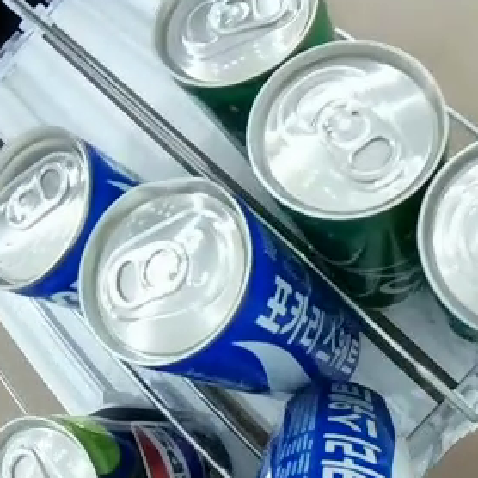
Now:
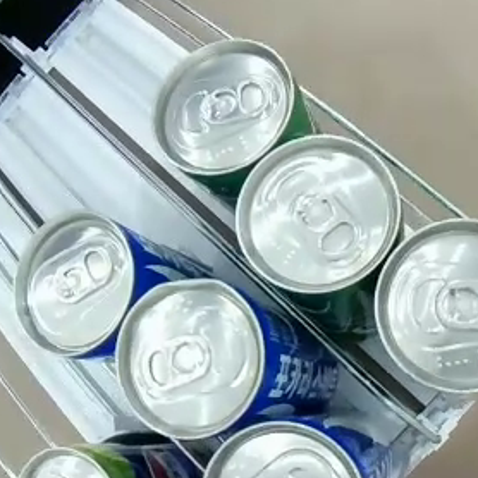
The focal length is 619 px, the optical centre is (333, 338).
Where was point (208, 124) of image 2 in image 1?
[217, 33]
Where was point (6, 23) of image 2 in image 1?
out of view
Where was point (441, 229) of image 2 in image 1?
out of view
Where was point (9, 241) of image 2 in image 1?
out of view
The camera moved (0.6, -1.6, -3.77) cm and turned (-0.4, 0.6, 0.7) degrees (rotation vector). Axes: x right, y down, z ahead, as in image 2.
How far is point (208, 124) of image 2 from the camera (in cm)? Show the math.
Match in image 1: (217, 33)
Lens distortion: too large to triangulate
Depth ≈ 20.0 cm
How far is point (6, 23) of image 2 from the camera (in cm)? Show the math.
Match in image 1: out of view, so can't triangulate
Depth ≈ 41.0 cm
